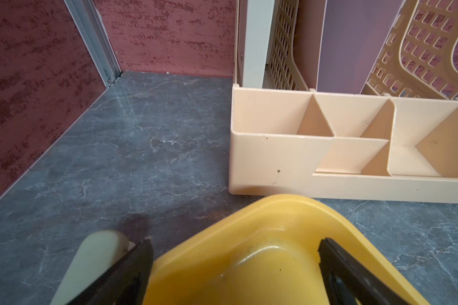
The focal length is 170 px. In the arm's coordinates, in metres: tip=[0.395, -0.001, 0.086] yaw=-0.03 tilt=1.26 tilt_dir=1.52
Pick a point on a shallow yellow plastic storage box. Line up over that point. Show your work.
Shallow yellow plastic storage box: pixel (250, 260)
Spot straight below the gripper: (230, 279)
Gap right in the image ≈ 0.017 m
Gap up in the image ≈ 0.013 m
Image right, in the arm's axes = (cos(yaw), sin(yaw)) = (cos(-0.03), sin(-0.03)) = (1.000, -0.030)
Image up, in the arm's axes = (-sin(yaw), cos(yaw)) = (0.030, 1.000)
Move = gap right × image right + gap up × image up = 0.017 × (1.000, -0.030) + 0.013 × (0.030, 1.000) = (0.017, 0.012) m
Target = tip + move = (0.395, -0.001) + (0.017, 0.012) = (0.412, 0.011) m
Length of the move = √(0.017² + 0.012²) = 0.021 m
Already lined up (within 0.02 m)? 0.021 ≥ 0.02, so no
